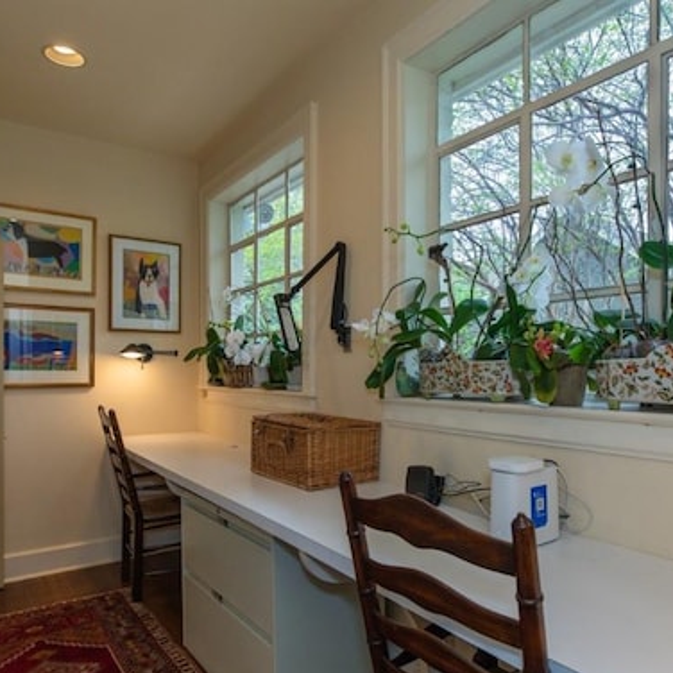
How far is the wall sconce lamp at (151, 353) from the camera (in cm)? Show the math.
Endpoints: (124, 347), (177, 357)
True size ≈ 33.7 cm
Size in the image = sqrt((177 - 124)^2 + (357 - 347)^2) = 54 px
Focal length ≈ 580 px
Depth = focal length * true size / size in the image = 580 * 33.7 / 54 = 362.0 cm
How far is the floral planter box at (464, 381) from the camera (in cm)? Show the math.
Endpoints: (419, 376), (519, 383)
True size ≈ 32.7 cm
Size in the image = sqrt((519 - 419)^2 + (383 - 376)^2) = 100 px
Depth = focal length * true size / size in the image = 580 * 32.7 / 100 = 189.7 cm
